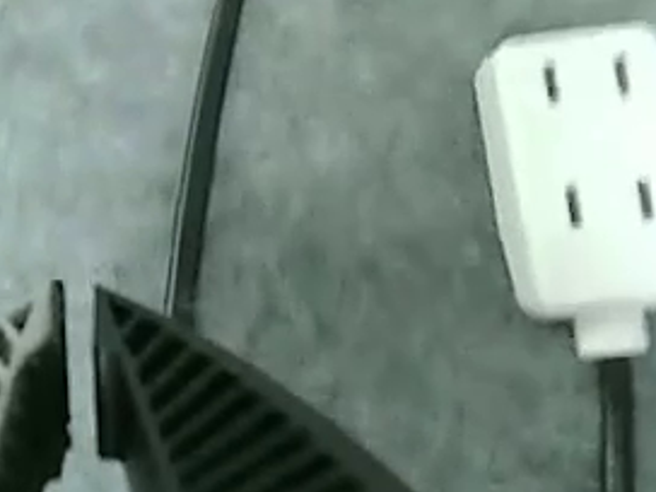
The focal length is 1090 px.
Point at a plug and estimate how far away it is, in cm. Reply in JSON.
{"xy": [577, 102], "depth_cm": 18.9}
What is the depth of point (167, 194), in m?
0.21
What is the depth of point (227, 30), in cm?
21.8
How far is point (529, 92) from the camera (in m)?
0.19
